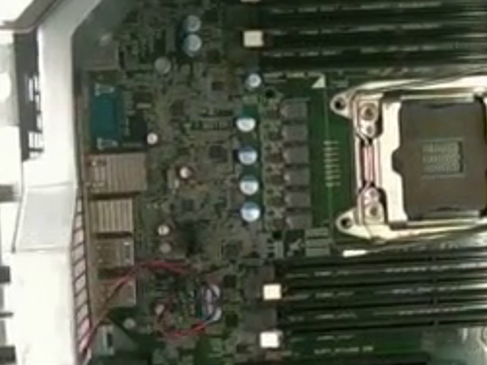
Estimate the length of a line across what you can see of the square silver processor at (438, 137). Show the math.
Actual size ≈ 7.1 cm
Endpoints: (435, 80), (445, 231)
Size in pixels = √((445 − 435)² + (231 − 80)²) = 151 px
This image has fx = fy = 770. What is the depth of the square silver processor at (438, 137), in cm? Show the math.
Depth = focal length × actual size / size in pixels = 770 × 7.1 / 151 = 36.2 cm
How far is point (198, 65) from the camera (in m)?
0.358
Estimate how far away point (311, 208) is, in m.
0.361
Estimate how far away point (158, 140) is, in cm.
35.8
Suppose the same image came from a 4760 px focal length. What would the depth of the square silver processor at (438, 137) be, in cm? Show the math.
Depth = focal length × actual size / size in pixels = 4760 × 7.1 / 151 = 223.8 cm
